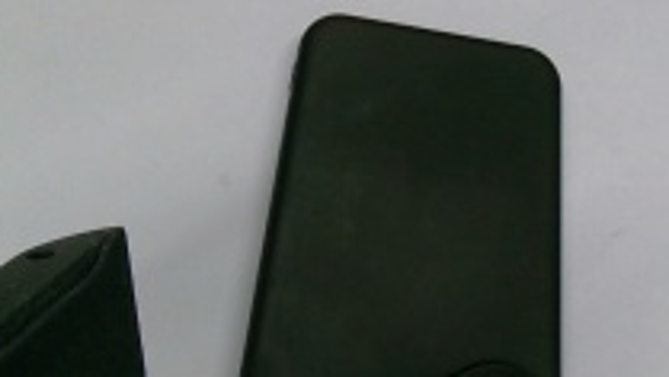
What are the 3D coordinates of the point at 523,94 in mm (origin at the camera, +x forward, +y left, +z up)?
(203, -56, 28)

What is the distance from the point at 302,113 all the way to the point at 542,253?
0.076 metres

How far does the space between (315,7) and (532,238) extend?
10.0 centimetres

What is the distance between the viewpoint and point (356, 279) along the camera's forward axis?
17.5 cm

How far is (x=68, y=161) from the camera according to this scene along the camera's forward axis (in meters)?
0.196

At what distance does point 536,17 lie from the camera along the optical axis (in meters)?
0.229

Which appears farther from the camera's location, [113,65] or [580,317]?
[113,65]

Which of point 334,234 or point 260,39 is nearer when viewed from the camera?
point 334,234

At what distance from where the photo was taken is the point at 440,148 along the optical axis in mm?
193

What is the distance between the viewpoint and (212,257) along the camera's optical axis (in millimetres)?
186

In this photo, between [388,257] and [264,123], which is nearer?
[388,257]

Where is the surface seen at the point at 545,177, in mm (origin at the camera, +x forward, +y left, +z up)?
(191, -60, 3)

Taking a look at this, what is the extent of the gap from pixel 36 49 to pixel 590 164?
16.3cm

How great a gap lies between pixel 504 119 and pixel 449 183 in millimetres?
27

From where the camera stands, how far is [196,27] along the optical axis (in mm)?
218

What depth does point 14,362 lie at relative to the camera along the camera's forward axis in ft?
0.221

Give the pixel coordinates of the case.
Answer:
(411, 269)

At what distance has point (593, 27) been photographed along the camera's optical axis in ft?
0.751
